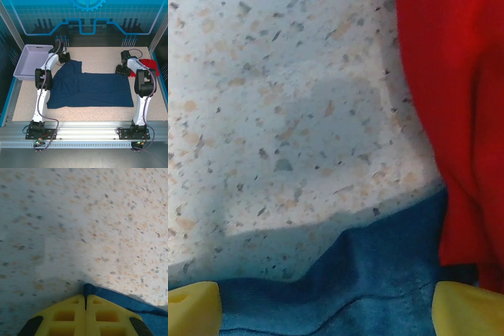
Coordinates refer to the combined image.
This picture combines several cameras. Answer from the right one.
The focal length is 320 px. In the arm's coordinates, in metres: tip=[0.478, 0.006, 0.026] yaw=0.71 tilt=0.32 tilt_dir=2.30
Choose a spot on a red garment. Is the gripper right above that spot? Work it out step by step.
Red garment: at (493, 126)
Where the gripper would land: (326, 283)
Offset right in the picture: about 0.038 m
Offset up in the picture: about 0.048 m
Picture right, in the arm's axes = (cos(yaw), sin(yaw)) = (cos(0.71), sin(0.71)) = (0.758, 0.652)
Picture up, in the arm's axes = (-sin(yaw), cos(yaw)) = (-0.652, 0.758)
Move = offset right * picture right + offset up * picture up = 0.038 * (0.758, 0.652) + 0.048 * (-0.652, 0.758) = (-0.002, 0.061) m
Target = tip + move = (0.478, 0.006) + (-0.002, 0.061) = (0.476, 0.067) m
Length of the move = sqrt((-0.002)^2 + 0.061^2) = 0.061 m
Lined up (within 0.02 m)? 0.061 >= 0.02, so no
